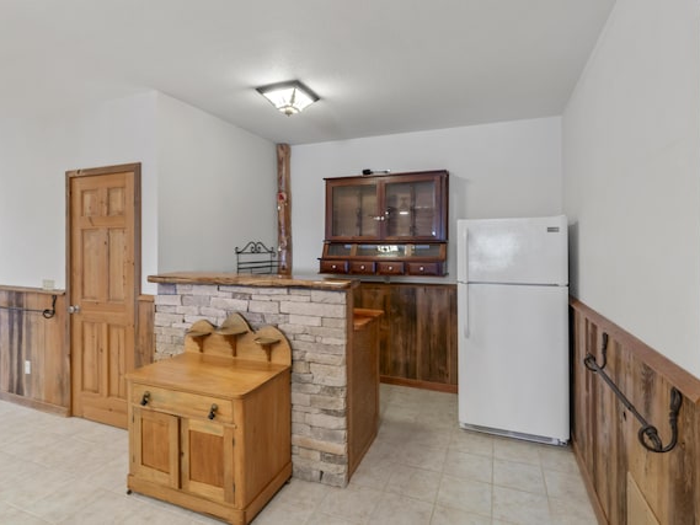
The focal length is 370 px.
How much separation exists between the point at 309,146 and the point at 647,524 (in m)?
4.08

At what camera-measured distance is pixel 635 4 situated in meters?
1.58

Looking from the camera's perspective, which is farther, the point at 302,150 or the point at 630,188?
the point at 302,150

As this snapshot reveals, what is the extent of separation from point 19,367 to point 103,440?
1444 millimetres

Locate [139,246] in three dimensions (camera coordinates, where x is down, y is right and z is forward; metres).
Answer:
(-0.12, -1.63, 2.89)

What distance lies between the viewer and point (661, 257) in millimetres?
1309

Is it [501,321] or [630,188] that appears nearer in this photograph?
[630,188]

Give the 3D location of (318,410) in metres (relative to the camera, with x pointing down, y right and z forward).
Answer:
(0.92, -0.20, 2.31)

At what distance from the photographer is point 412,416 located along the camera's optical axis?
3235 millimetres

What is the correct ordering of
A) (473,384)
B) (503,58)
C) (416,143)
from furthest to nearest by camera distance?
1. (416,143)
2. (473,384)
3. (503,58)

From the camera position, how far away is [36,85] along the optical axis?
276 centimetres

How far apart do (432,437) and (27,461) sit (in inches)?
112

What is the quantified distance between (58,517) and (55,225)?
2.36 meters

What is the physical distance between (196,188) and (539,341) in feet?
9.81

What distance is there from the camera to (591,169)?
235 centimetres

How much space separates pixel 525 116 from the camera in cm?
344

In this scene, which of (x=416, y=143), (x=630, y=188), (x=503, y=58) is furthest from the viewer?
(x=416, y=143)

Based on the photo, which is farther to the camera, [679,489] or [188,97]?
[188,97]

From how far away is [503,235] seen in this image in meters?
2.75

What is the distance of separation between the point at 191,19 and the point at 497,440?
11.1ft

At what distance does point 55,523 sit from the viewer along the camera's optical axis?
197cm

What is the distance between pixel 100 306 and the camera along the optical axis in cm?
309

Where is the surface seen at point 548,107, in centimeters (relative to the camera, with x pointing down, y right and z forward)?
(-134, 171, 322)
